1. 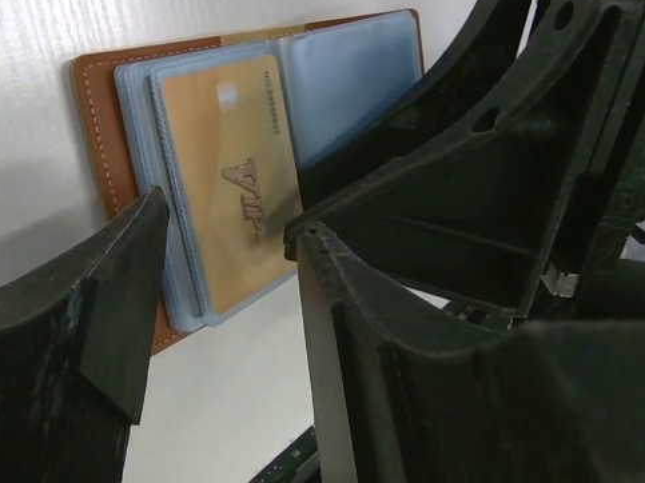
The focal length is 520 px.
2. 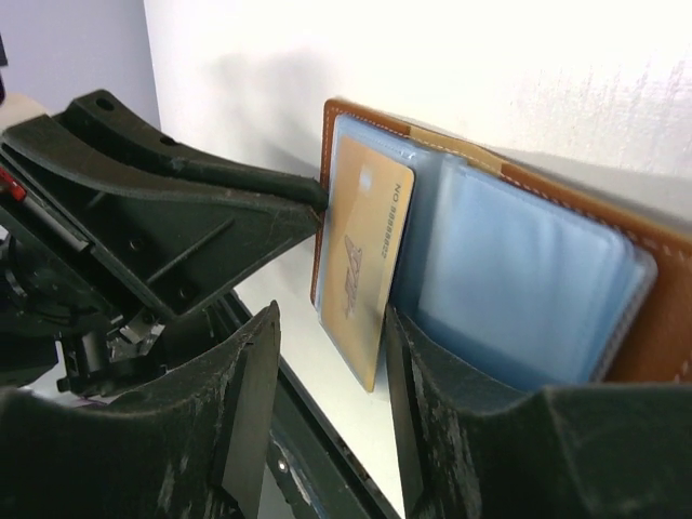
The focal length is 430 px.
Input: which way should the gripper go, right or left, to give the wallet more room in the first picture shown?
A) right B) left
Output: A) right
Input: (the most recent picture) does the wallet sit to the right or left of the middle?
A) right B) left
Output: A) right
